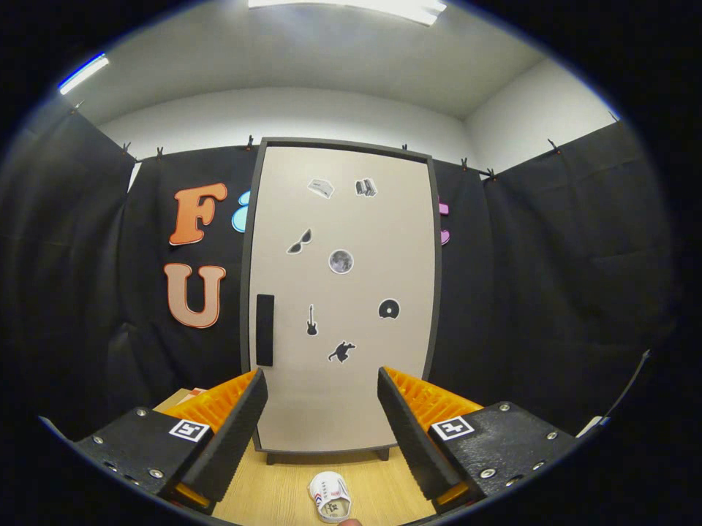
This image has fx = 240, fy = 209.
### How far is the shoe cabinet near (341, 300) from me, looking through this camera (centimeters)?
In camera coordinates, the shoe cabinet near (341, 300) has a depth of 43.8 centimeters.

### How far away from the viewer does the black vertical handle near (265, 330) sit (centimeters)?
The black vertical handle near (265, 330) has a depth from the camera of 39.9 centimeters.

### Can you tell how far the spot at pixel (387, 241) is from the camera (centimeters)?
The spot at pixel (387, 241) sits 46.7 centimeters from the camera.

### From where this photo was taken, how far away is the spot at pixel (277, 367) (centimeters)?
In this image, the depth of the spot at pixel (277, 367) is roughly 40.0 centimeters.

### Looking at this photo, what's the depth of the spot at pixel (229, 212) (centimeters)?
The z-distance from the camera to the spot at pixel (229, 212) is 89.2 centimeters.

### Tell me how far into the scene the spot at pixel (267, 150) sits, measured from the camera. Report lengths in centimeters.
Seen from the camera, the spot at pixel (267, 150) lies at a depth of 44.9 centimeters.

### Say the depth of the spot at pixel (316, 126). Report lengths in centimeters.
The spot at pixel (316, 126) appears at a camera distance of 122.8 centimeters.

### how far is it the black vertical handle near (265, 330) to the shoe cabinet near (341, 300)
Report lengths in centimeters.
The actual distance between the black vertical handle near (265, 330) and the shoe cabinet near (341, 300) is close to 15.5 centimeters.

